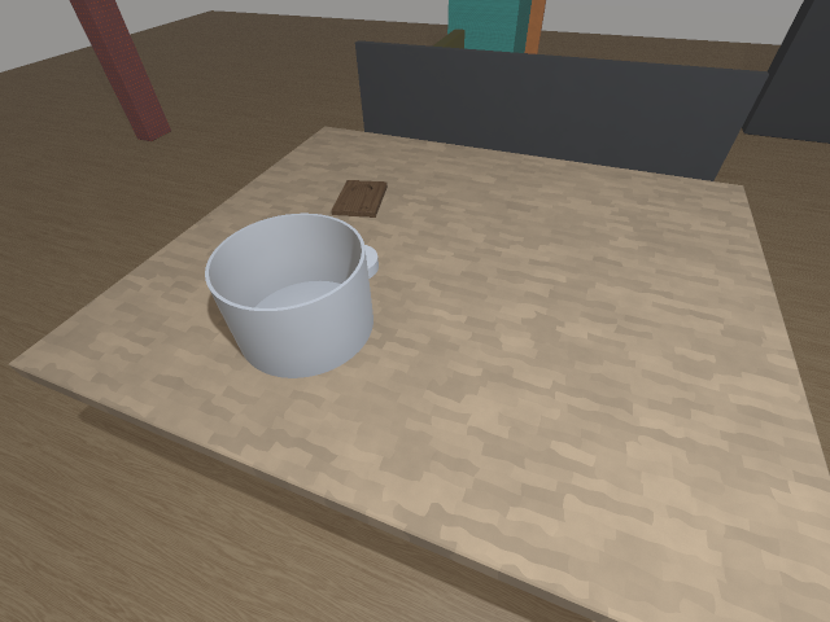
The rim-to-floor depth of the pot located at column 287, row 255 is 4 inches.
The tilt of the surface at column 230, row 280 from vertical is 0 deg.
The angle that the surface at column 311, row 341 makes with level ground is 89 deg.
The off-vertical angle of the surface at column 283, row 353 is 1 deg.
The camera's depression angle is 45 deg.
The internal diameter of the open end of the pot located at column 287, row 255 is 7 inches.
